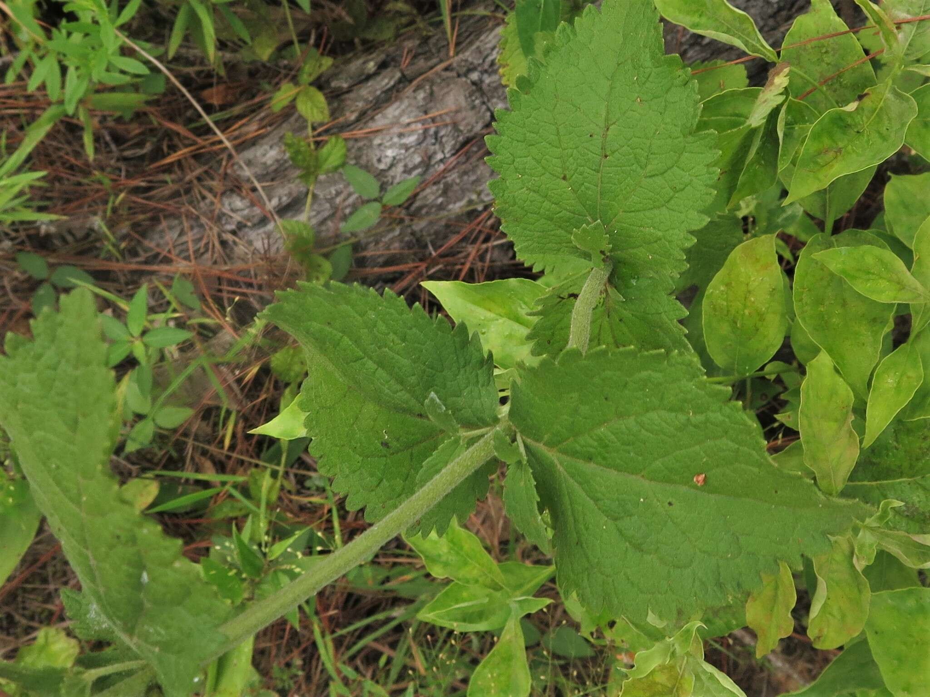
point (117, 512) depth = 22.6 centimetres.
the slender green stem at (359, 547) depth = 27.7 centimetres.
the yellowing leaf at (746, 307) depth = 37.0 centimetres.
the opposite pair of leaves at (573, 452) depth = 30.0 centimetres.
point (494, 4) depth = 49.5 centimetres.
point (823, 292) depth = 35.9 centimetres.
